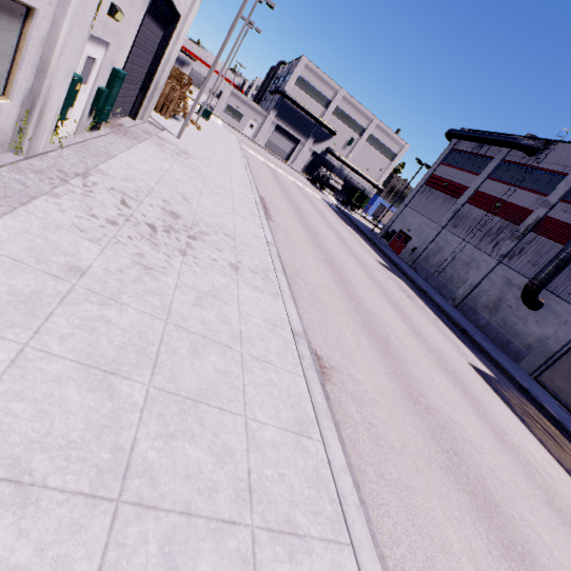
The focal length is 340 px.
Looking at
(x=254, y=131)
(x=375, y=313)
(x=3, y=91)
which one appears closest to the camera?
(x=3, y=91)

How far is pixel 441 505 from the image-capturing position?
18.5 feet

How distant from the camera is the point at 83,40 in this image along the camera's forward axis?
6366 mm

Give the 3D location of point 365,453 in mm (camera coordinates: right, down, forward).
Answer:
(1299, 2745, 5543)

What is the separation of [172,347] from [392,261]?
28.7 meters

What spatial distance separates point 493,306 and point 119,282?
91.2 feet

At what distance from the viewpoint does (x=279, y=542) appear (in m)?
3.21

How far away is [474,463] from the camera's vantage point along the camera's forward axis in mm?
7611

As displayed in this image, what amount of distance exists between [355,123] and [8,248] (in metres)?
64.6

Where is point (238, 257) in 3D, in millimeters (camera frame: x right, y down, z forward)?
(-1198, -715, 8578)

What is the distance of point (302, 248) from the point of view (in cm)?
1483

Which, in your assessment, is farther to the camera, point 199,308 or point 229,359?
point 199,308

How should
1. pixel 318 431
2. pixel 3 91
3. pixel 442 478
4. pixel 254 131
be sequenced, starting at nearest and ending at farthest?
1. pixel 318 431
2. pixel 3 91
3. pixel 442 478
4. pixel 254 131

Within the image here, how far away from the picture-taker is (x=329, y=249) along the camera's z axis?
18245mm

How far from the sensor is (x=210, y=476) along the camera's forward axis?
3.33 metres

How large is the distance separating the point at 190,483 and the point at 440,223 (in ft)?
118

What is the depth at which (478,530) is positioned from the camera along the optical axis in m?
5.67

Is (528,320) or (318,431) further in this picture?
(528,320)

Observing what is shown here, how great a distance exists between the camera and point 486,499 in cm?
661

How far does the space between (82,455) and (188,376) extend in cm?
152

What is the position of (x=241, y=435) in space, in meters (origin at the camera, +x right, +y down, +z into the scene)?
(-0.52, 1.76, 3.97)

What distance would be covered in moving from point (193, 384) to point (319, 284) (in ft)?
26.4

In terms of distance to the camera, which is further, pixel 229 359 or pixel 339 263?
pixel 339 263
